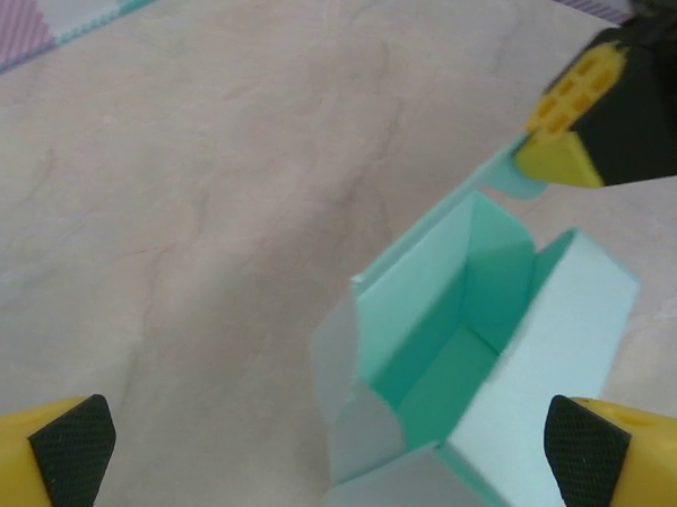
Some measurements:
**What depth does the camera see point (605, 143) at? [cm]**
Point (605, 143) sits about 19.6 centimetres away.

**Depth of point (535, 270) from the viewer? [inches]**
Depth: 9.7 inches.

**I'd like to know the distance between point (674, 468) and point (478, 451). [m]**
Looks like 0.089 metres.

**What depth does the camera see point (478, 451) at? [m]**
Maybe 0.146 metres.

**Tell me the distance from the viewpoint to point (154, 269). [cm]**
It's about 30.8 centimetres away.

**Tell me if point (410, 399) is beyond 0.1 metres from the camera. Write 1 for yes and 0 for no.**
1

